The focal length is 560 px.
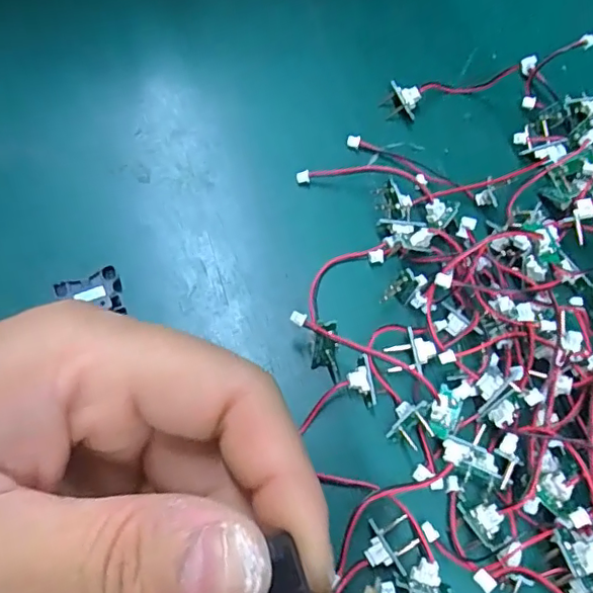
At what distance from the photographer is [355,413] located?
182 mm

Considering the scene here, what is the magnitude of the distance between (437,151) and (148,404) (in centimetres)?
15.7

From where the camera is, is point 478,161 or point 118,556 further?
point 478,161

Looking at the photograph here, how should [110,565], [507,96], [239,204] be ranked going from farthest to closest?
[507,96] > [239,204] > [110,565]

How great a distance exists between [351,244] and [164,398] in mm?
109

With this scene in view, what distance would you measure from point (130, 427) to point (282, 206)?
0.379 ft

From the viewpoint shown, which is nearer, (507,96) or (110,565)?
(110,565)

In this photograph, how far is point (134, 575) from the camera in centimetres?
9.7

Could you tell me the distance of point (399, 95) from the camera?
0.223 meters

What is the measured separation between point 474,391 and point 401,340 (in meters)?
0.027

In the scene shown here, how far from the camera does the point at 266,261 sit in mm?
199

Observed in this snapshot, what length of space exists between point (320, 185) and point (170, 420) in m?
0.123

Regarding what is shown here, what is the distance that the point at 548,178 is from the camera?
211 millimetres

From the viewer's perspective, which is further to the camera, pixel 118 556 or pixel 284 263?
pixel 284 263

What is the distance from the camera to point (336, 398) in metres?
0.184

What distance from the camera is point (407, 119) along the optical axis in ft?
0.735

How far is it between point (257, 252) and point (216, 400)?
9.5cm

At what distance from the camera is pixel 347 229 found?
204mm

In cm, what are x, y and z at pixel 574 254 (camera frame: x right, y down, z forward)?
(10.0, -1.5, 20.3)

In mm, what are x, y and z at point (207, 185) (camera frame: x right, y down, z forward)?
(-33, -41, 210)

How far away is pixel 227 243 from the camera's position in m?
0.200

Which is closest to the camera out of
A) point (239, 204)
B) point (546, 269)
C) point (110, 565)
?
point (110, 565)

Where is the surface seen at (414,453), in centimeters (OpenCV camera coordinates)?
(3.6, 4.8, 17.2)
